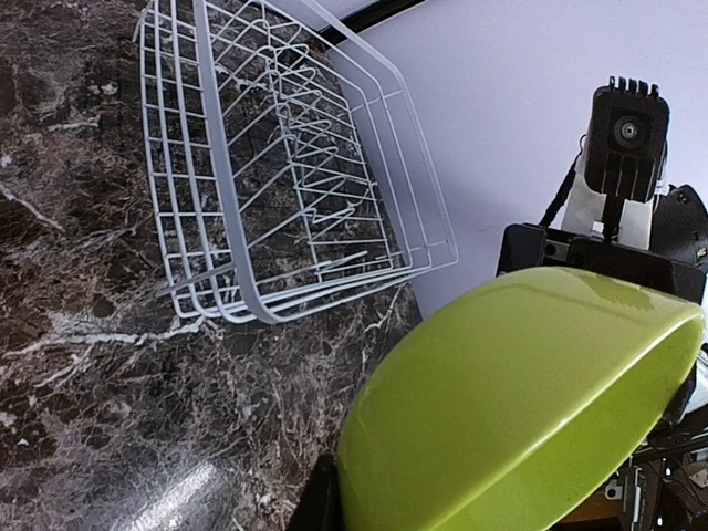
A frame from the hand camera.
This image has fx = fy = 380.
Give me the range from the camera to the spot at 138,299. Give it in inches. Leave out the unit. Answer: 9.3
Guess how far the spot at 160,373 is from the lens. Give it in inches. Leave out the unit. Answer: 9.3
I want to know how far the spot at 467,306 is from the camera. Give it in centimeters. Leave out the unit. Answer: 7.6
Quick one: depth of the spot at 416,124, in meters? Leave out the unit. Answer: 0.649
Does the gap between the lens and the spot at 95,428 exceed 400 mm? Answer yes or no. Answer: no
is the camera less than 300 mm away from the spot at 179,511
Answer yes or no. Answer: yes
